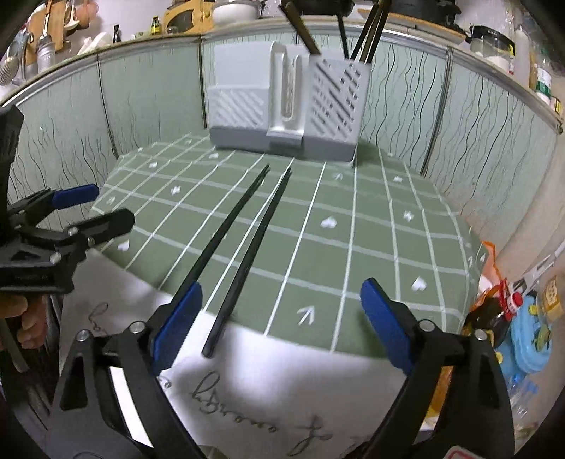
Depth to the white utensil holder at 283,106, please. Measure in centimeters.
The distance from the camera to the white utensil holder at 283,106 is 28 centimeters.
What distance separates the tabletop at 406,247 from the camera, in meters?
Seen from the camera, the tabletop at 406,247 lies at a depth of 0.20 meters.
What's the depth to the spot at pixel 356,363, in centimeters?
The spot at pixel 356,363 is at a depth of 12 centimeters.
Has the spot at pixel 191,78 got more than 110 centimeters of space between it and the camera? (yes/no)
no
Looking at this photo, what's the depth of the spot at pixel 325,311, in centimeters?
Measured from the camera, the spot at pixel 325,311 is 15 centimeters away.
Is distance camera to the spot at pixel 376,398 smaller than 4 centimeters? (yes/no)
no
